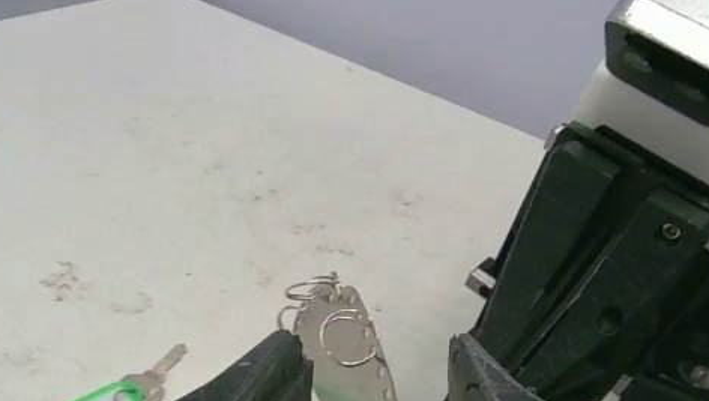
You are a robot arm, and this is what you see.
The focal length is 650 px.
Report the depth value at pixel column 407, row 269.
Approximately 50.0 cm.

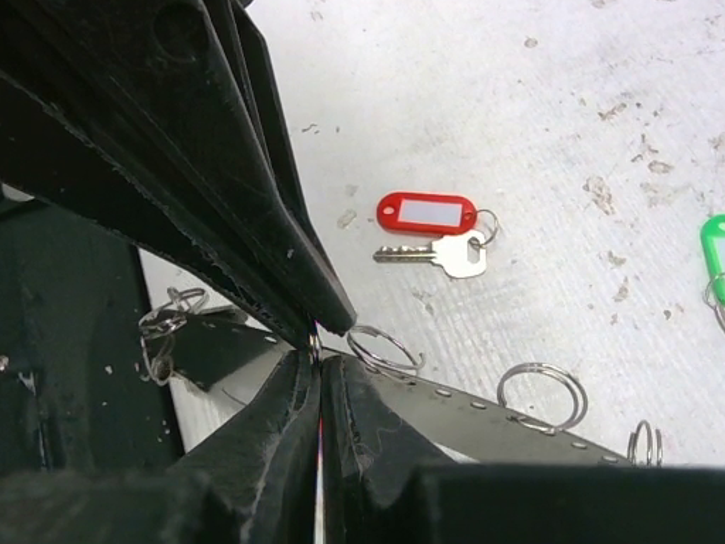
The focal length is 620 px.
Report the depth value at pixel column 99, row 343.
Approximately 30.0 cm.

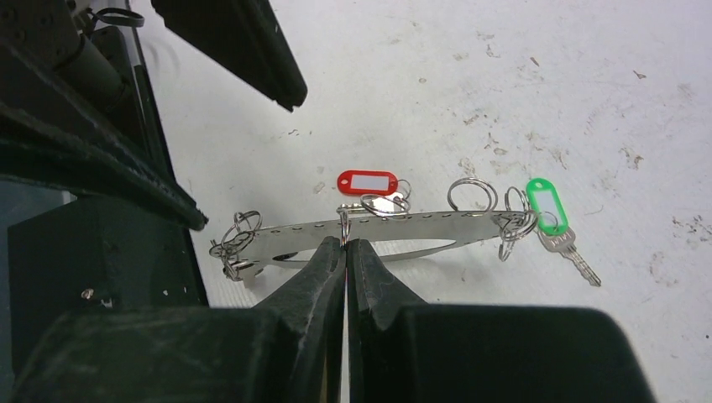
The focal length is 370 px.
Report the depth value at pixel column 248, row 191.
Approximately 30.2 cm.

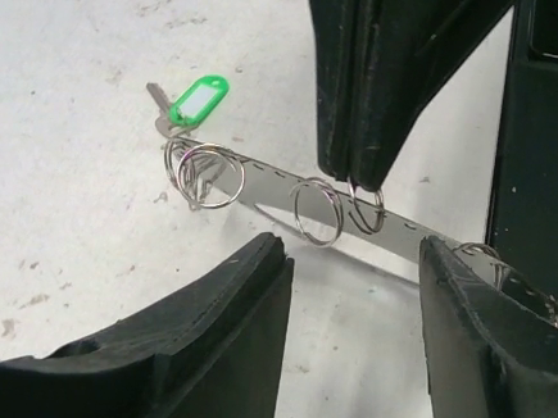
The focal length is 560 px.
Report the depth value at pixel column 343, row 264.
Approximately 28.8 cm.

